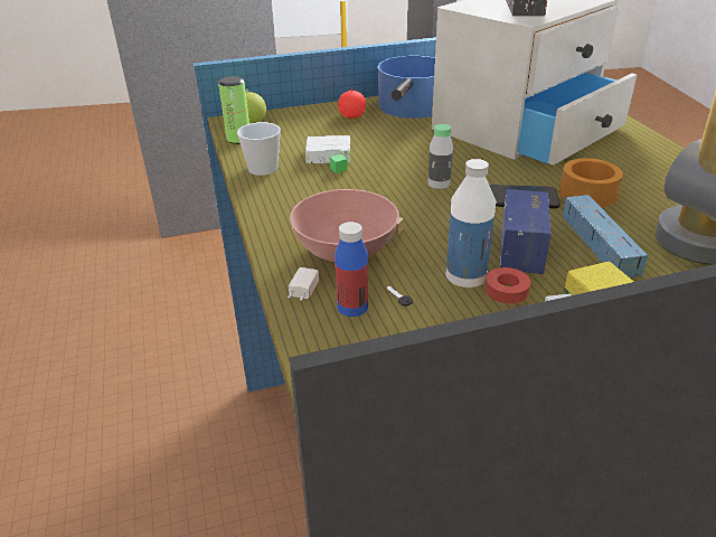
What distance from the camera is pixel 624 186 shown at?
1201 millimetres

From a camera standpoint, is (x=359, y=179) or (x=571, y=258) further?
(x=359, y=179)

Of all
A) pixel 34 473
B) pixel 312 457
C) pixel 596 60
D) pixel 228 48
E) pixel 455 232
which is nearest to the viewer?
pixel 312 457

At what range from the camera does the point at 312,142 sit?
1.321 m

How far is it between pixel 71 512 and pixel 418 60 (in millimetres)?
1497

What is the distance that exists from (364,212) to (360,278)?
9.23 inches

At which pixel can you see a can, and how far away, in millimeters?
(233,106), 1337 millimeters

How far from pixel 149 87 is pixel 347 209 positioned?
1.713 m

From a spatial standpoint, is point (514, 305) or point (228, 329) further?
point (228, 329)

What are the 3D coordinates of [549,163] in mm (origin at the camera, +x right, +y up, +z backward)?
(378, 206, -1260)

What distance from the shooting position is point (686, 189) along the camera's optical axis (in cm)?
97.3

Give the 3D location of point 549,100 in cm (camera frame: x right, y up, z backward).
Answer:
(45.4, 39.9, -151.3)

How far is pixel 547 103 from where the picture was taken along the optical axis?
1.521m

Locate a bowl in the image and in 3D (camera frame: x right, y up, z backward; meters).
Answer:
[338,210], at (-0.033, 0.097, -1.079)

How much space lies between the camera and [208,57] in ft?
8.132

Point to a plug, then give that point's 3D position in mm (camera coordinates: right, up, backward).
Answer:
[303, 283], at (-79, -22, -930)

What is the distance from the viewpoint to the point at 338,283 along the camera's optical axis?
0.878 meters

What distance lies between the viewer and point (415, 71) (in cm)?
159.1

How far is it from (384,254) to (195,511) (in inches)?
42.39

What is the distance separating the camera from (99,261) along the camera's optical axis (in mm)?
2708

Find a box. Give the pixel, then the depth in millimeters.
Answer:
[604, 235], 990 millimeters
